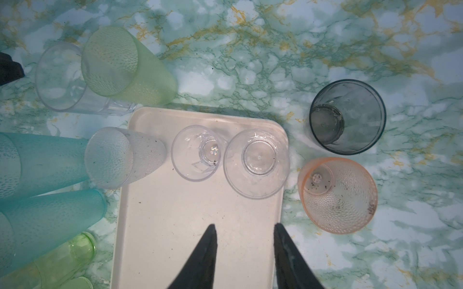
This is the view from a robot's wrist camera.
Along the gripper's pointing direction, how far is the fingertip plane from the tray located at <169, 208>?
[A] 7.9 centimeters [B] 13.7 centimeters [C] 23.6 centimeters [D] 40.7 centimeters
[B]
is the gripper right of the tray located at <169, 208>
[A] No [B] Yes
[B]
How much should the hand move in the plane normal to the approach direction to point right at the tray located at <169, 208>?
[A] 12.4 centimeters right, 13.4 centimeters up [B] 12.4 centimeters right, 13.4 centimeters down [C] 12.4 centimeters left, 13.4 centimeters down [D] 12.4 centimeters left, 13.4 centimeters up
[C]
